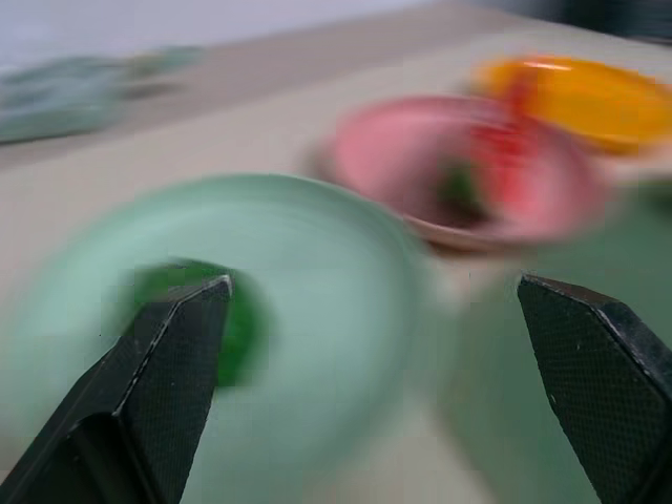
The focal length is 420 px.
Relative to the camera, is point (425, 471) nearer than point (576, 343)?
No
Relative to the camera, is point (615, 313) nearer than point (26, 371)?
Yes
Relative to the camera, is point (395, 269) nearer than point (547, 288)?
No
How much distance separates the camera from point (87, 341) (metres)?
Approx. 0.191 m
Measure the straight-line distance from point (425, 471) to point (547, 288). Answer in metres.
Approx. 0.103 m
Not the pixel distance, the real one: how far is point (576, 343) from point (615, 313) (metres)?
Approx. 0.009 m
